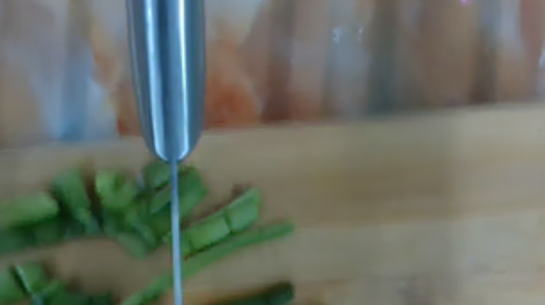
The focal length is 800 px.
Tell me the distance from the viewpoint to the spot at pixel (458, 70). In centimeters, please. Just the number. 32.7
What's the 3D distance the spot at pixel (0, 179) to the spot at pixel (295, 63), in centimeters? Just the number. 12.3
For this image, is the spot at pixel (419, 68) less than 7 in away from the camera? No.
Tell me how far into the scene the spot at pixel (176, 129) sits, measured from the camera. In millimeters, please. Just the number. 168
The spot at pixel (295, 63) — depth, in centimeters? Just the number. 32.2
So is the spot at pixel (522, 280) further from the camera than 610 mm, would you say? No.
